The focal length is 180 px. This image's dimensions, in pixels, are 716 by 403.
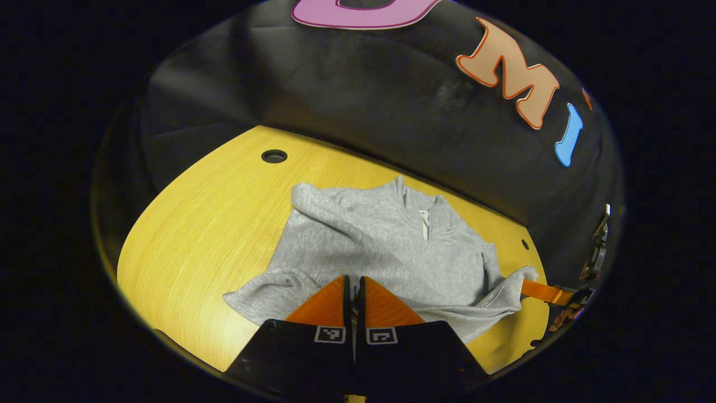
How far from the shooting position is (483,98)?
23.2 centimetres

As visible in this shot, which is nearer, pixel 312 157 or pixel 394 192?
pixel 394 192

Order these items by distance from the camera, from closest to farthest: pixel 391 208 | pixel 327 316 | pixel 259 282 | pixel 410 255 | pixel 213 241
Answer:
pixel 327 316
pixel 259 282
pixel 213 241
pixel 410 255
pixel 391 208

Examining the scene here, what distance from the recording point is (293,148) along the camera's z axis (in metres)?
0.375

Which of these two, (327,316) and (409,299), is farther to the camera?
(409,299)

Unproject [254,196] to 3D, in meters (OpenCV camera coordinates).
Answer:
(-0.157, -0.016, 0.238)

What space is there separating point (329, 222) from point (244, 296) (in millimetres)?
134

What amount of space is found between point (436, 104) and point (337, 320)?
40.1 centimetres

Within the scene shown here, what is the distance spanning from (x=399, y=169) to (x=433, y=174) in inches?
3.62

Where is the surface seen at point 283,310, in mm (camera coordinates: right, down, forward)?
(-67, 108, 126)

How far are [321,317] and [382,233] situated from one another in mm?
172

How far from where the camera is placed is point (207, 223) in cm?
17.5

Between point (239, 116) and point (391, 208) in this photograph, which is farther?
point (239, 116)

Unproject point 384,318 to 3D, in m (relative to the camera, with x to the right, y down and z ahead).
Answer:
(0.015, 0.074, 0.083)

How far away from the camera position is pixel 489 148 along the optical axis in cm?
32.0

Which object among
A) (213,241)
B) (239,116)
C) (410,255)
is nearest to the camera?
(213,241)

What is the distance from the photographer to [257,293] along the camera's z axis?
0.420 feet

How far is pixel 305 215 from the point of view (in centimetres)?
21.5

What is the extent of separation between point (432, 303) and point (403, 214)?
0.163 m

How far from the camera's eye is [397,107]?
31.2cm

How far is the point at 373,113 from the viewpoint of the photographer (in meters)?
0.335

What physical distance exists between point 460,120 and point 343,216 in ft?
1.075

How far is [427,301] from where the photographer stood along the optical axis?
17.5cm
